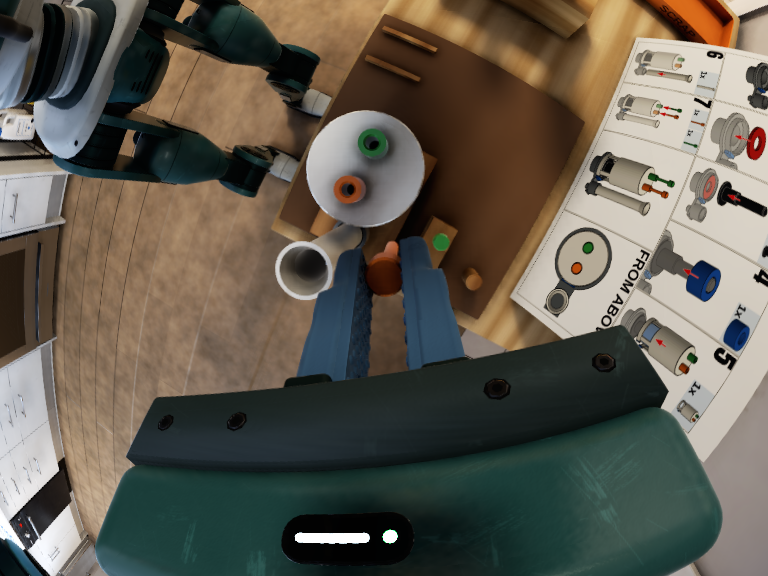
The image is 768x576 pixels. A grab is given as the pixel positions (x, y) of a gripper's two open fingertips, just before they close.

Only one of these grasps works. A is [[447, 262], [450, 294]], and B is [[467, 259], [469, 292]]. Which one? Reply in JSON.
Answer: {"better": "B", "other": "misses"}

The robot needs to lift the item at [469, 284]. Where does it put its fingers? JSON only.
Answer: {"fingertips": [[456, 285], [483, 267]]}

